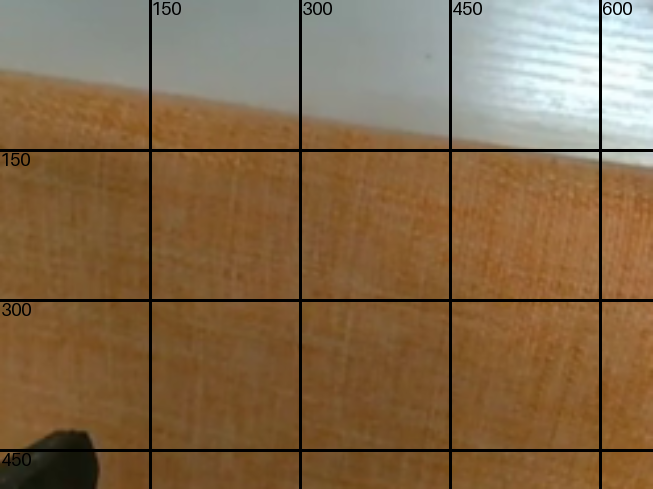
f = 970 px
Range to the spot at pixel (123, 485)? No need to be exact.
26 centimeters
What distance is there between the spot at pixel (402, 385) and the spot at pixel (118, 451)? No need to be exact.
8 centimeters
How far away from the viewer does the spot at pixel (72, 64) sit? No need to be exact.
25 centimeters
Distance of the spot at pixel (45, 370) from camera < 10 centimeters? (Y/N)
N
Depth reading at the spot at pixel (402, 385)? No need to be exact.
24 centimeters
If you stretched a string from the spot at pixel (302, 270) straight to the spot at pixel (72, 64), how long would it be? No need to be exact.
8 centimeters
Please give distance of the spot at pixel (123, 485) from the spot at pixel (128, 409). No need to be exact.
2 centimeters
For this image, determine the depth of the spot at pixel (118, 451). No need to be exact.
25 centimeters
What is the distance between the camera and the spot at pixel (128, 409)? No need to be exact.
25 centimeters
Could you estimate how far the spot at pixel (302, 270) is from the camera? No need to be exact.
23 centimeters
